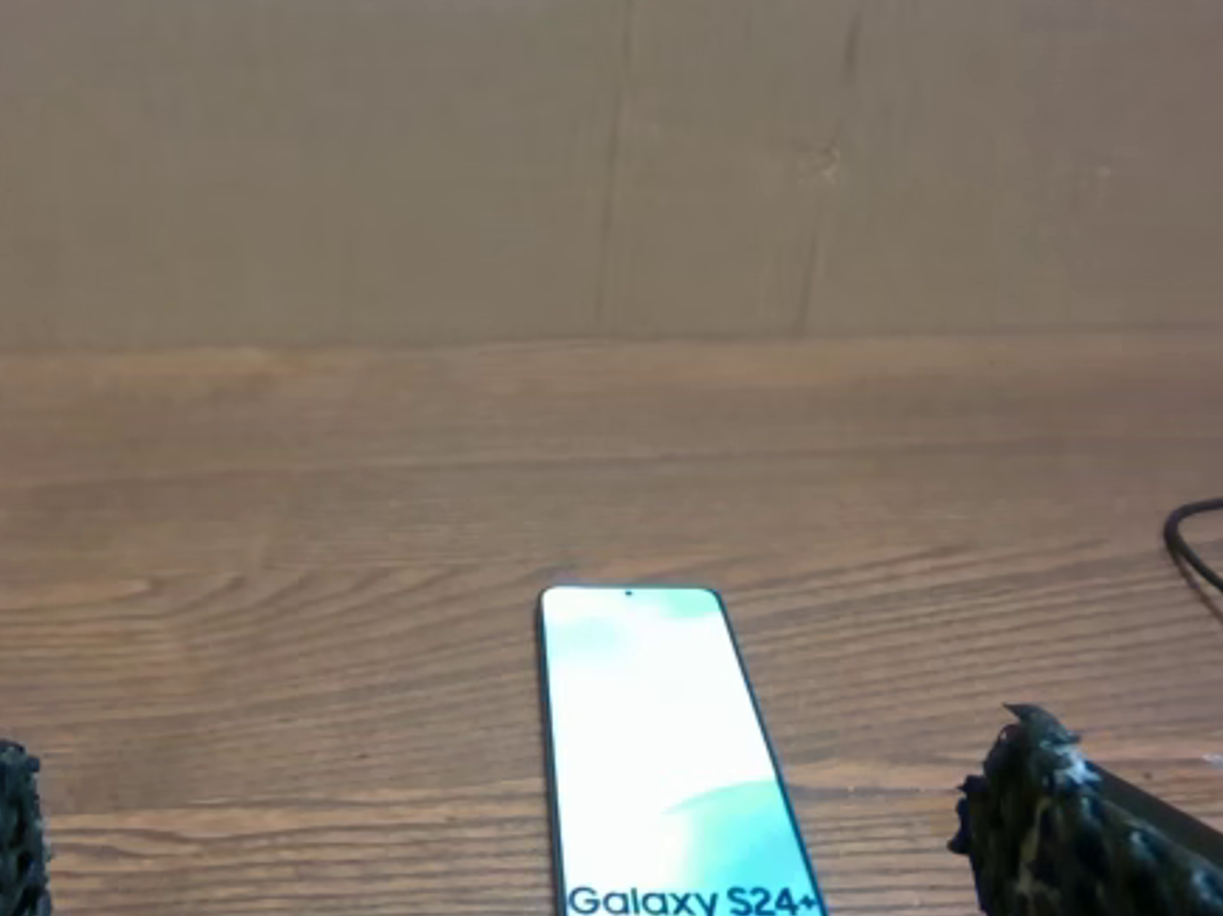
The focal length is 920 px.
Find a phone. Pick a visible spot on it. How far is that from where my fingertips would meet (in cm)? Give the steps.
Where the fingertips would meet: at (472, 791), depth ~ 9.5 cm
Phone: at (683, 863), depth ~ 26.8 cm
Forward = object depth - fingertip depth = 26.8 - 9.5 = 17.3 cm
Right of the fingertips ~ 6.0 cm
Down from the fingertips ~ 8.3 cm
Straight-line distance = sqrt(forward**2 + right**2 + down**2) = sqrt(17.3**2 + 6.0**2 + 8.3**2) = 20.1 cm
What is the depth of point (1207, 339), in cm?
65.4
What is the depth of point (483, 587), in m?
0.390
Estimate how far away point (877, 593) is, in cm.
39.3
